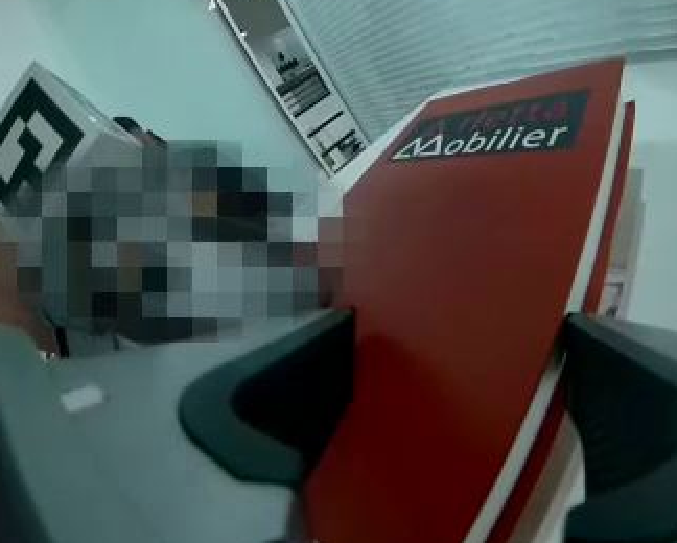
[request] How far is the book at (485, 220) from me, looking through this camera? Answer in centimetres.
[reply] 10.2 centimetres.
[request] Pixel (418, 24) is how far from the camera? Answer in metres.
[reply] 0.514 metres.
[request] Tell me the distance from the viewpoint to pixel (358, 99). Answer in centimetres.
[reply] 95.1 centimetres.
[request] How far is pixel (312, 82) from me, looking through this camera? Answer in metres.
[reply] 2.064 metres.
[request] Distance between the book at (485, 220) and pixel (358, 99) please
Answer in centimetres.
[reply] 100.5 centimetres.
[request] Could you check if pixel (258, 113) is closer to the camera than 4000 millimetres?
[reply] Yes.
